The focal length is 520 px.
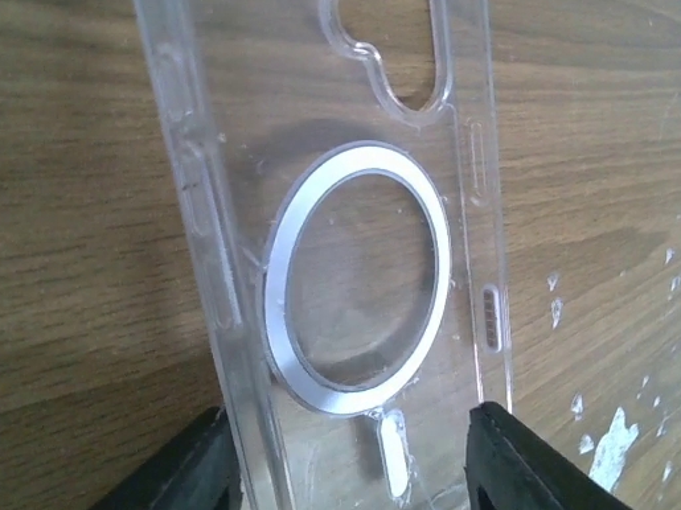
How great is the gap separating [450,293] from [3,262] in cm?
9.5

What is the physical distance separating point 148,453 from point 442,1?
0.11 metres

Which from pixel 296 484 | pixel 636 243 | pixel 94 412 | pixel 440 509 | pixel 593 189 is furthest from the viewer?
pixel 636 243

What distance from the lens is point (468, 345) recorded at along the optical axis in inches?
5.39

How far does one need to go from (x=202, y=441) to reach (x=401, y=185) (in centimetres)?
6.7

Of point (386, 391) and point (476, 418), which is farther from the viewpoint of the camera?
point (386, 391)

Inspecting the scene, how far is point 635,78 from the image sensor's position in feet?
0.58

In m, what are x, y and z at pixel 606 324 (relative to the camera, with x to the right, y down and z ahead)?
(0.095, 0.025, 0.183)

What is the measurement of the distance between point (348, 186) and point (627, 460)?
17.9 cm

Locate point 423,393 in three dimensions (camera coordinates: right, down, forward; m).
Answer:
(0.021, 0.034, 0.128)

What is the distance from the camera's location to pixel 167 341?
88 mm

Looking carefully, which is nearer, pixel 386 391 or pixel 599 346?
pixel 386 391

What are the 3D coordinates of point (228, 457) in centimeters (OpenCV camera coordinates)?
(-2.0, 3.6, 9.3)

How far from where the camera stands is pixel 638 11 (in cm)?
17.4

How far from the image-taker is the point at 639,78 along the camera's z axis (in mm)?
179

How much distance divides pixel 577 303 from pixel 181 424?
5.20 inches

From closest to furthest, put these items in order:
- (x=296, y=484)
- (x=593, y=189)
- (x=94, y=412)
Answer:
(x=94, y=412) → (x=296, y=484) → (x=593, y=189)

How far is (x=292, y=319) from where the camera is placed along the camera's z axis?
0.10m

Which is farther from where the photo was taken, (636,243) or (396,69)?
(636,243)

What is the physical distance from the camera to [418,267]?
0.402ft

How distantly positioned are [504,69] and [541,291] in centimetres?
6.6

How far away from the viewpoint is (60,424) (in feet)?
0.26

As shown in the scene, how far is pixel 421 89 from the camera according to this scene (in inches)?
4.62
